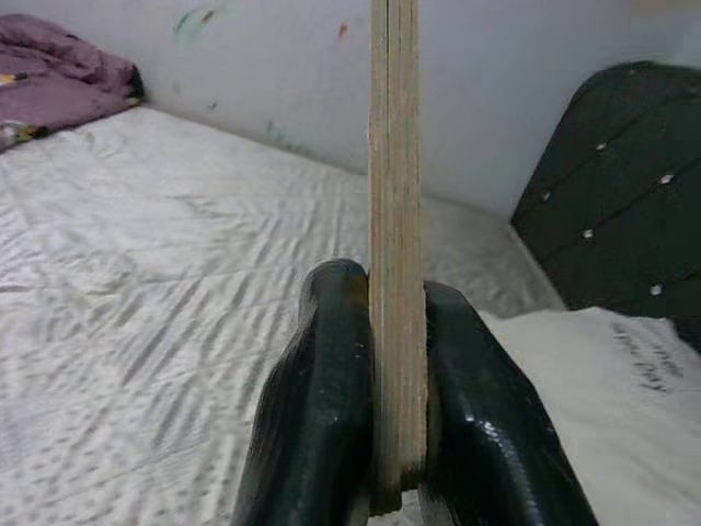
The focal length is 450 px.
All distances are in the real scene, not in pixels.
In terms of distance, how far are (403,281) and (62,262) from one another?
2.444 feet

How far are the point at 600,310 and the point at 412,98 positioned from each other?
2.582 feet

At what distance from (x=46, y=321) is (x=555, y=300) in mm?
1009

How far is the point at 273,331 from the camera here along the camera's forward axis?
2.221 feet

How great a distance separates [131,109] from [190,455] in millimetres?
1183

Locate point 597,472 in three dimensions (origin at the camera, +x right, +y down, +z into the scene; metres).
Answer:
(0.260, 0.224, 0.472)

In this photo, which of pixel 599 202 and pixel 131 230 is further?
pixel 599 202

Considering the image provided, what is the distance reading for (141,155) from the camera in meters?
1.075

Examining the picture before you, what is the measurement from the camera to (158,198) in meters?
0.914

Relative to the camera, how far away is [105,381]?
0.515m

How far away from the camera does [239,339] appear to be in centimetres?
64.1

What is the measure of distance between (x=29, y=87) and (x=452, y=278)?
3.841 feet

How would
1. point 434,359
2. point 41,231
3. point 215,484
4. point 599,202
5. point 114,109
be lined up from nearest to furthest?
point 434,359 < point 215,484 < point 41,231 < point 599,202 < point 114,109

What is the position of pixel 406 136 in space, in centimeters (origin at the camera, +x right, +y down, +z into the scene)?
(1.0, -2.3, 8.2)

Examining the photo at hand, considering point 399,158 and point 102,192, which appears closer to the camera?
point 399,158

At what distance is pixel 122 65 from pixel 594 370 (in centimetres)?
138.2

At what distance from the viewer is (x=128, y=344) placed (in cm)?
57.1

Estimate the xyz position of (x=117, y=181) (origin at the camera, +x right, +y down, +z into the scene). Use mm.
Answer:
(-491, -168, 929)

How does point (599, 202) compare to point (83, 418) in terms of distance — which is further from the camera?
point (599, 202)

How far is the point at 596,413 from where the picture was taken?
52.9 centimetres

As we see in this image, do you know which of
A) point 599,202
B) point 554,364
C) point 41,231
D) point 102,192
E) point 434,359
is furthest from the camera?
point 599,202

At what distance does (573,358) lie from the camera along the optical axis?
0.623 m

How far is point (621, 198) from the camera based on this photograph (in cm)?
96.9
